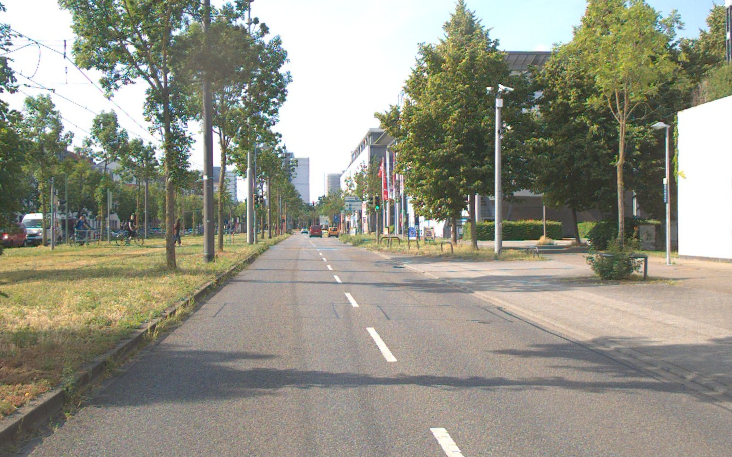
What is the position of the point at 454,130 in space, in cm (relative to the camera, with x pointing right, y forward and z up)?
(416, 3834, 441)

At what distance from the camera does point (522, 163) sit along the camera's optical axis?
39067 mm

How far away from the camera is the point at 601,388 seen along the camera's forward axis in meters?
7.82

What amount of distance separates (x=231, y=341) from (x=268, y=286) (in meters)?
9.04

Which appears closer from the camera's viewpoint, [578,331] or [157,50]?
[578,331]

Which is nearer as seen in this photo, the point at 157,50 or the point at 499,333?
the point at 499,333

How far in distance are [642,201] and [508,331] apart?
30.4 m

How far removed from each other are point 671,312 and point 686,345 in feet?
11.4

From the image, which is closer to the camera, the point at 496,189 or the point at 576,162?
the point at 496,189

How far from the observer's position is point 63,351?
8167mm

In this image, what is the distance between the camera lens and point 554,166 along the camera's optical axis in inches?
1647

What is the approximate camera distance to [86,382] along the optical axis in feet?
22.8

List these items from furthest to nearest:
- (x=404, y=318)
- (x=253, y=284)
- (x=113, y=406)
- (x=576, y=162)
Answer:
(x=576, y=162) > (x=253, y=284) > (x=404, y=318) > (x=113, y=406)

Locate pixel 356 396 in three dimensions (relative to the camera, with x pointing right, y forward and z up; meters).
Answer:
(-0.08, 7.20, -1.42)

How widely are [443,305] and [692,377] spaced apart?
24.0ft

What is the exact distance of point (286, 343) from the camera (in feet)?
34.2

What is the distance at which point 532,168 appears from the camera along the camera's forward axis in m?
38.6

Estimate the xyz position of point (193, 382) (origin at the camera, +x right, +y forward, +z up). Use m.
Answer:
(-1.65, 7.69, -1.40)

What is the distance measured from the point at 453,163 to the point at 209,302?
84.1 ft

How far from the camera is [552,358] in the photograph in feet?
31.7

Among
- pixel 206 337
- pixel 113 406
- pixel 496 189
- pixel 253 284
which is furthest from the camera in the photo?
pixel 496 189

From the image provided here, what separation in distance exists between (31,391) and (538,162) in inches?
1331

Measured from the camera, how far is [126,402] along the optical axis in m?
6.82
